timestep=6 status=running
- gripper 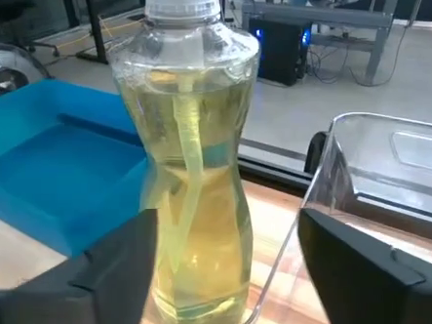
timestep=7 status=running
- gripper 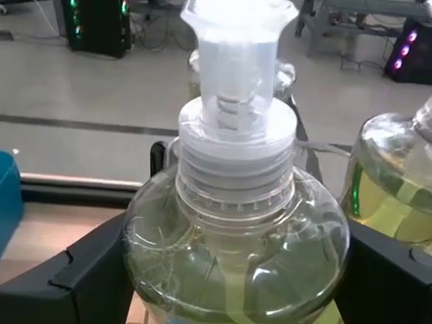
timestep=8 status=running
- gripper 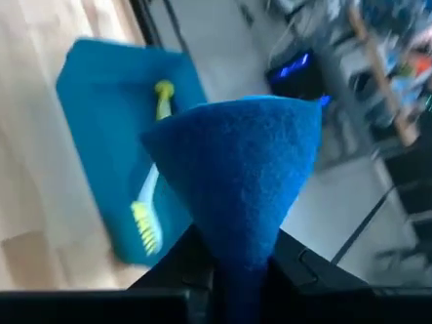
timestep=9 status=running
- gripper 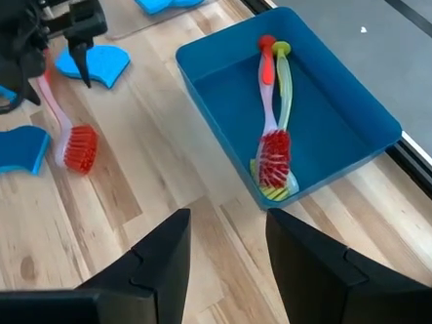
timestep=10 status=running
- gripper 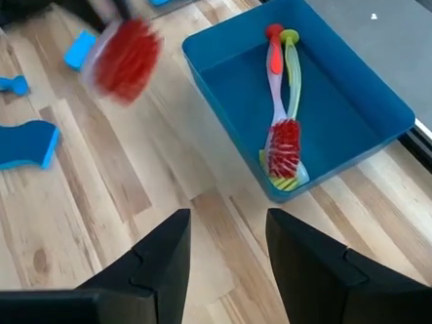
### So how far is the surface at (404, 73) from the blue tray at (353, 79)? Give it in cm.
134.3

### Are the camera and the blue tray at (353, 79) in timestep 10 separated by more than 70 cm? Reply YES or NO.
NO

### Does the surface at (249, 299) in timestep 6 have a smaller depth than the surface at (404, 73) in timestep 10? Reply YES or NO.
YES

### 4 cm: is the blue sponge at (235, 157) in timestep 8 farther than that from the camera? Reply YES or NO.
YES

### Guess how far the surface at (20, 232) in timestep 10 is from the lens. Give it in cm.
39.5

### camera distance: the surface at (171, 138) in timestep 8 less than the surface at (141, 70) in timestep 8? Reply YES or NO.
YES

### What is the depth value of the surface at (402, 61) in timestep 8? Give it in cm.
286.9

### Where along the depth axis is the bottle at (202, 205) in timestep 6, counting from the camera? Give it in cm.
14.3

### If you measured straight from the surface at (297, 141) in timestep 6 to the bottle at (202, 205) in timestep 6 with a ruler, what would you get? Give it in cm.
197.3

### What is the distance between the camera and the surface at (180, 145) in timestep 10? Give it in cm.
43.7

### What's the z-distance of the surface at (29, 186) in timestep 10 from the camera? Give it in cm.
42.2

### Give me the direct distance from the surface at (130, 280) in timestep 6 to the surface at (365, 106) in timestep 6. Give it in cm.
266.6

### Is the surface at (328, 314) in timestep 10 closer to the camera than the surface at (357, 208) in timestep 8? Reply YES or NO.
YES

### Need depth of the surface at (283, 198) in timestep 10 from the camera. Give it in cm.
35.9

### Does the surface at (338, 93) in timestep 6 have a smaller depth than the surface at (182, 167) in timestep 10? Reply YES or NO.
NO

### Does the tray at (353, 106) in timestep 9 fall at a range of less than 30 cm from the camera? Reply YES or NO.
NO

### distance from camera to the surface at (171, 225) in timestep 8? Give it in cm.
42.6

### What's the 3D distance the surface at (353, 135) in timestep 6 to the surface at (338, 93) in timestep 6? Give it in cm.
254.9

